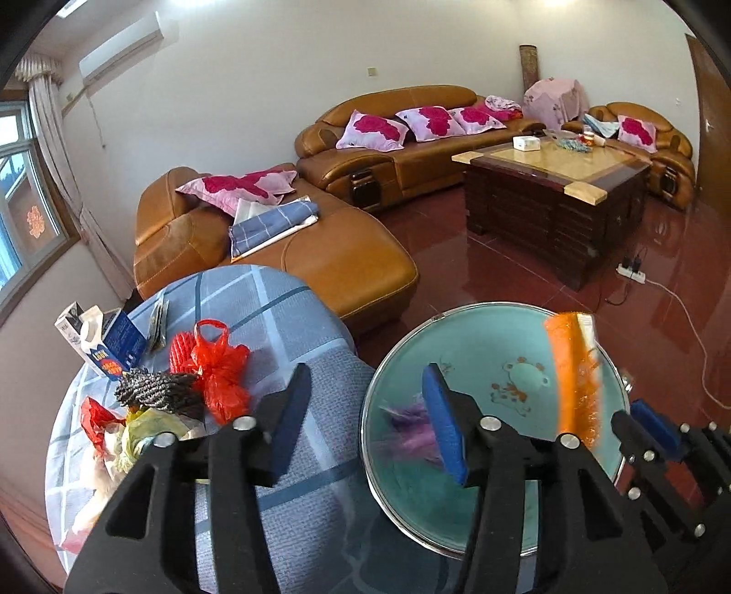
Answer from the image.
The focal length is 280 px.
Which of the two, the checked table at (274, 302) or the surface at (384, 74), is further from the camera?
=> The surface at (384, 74).
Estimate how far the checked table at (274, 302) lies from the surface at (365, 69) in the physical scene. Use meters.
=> 2.84 m.
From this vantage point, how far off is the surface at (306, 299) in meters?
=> 0.31 m.
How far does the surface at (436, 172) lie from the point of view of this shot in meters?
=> 1.84 m.
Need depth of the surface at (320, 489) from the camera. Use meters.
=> 0.15 m.
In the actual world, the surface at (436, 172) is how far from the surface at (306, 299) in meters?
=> 1.88 m.
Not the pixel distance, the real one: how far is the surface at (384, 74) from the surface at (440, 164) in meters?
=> 1.37 m.
